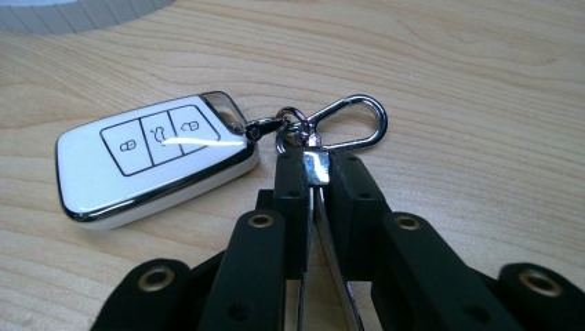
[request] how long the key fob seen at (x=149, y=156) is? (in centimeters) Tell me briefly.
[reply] Somewhere around 6.3 cm.
